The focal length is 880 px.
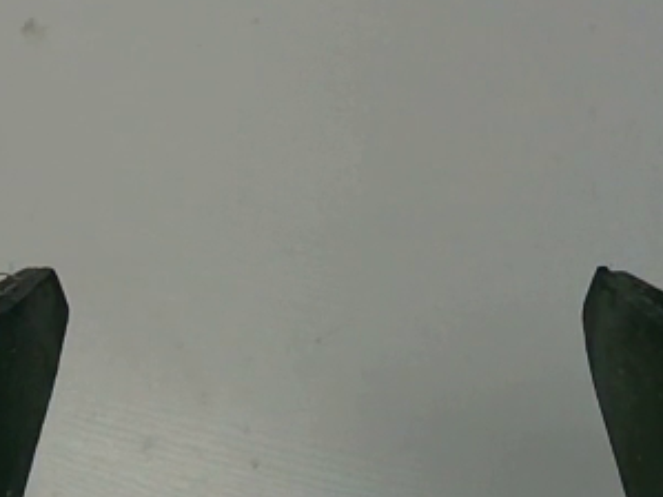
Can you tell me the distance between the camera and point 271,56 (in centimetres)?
52.5

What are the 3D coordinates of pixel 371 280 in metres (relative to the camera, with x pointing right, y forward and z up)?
(0.021, 0.464, -0.016)

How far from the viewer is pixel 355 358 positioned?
446mm

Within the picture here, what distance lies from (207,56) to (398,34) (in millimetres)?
118

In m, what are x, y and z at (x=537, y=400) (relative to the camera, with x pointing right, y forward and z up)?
(0.101, 0.439, -0.074)

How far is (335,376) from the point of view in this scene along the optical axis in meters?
0.44

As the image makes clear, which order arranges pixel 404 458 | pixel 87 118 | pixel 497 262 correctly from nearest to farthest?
1. pixel 404 458
2. pixel 497 262
3. pixel 87 118

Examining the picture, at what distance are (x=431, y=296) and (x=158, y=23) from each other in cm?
24.2

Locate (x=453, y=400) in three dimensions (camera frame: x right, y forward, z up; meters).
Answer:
(0.060, 0.438, -0.074)

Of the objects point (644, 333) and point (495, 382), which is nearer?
point (644, 333)

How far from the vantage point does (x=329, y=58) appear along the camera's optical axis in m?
0.52

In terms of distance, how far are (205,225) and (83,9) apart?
0.575 ft

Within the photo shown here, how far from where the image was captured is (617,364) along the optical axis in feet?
0.44

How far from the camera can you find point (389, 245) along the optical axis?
47.3 cm

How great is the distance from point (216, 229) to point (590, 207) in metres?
0.21

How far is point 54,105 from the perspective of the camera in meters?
0.51

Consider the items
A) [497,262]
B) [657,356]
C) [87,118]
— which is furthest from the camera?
[87,118]

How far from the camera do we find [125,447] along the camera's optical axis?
16.82 inches

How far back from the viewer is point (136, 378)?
0.44 metres

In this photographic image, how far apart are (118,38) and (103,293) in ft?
0.55

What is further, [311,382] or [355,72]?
[355,72]

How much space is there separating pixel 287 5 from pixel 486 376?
26.0 cm

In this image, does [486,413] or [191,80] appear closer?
[486,413]
